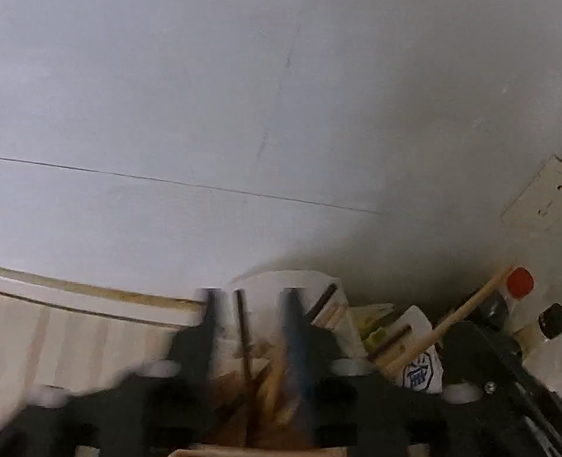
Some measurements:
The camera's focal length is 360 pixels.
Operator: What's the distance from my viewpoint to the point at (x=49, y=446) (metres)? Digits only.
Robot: 0.051
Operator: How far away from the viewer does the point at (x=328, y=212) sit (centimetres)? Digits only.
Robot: 29.9
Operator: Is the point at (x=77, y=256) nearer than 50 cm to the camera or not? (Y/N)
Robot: Y
